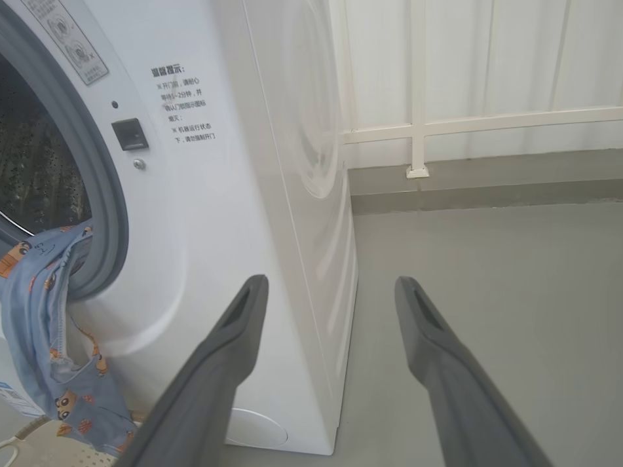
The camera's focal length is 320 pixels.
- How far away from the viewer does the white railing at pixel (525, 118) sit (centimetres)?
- 95.8 centimetres or so.
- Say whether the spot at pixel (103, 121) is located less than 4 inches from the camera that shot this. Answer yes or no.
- no
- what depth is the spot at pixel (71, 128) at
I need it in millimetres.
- Looks like 258 millimetres.
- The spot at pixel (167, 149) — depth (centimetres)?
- Somewhere near 23.0 centimetres.
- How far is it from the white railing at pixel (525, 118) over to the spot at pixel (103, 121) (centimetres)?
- It comes to 109.1 centimetres.
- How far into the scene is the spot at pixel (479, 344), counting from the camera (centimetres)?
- Roughly 54.7 centimetres.
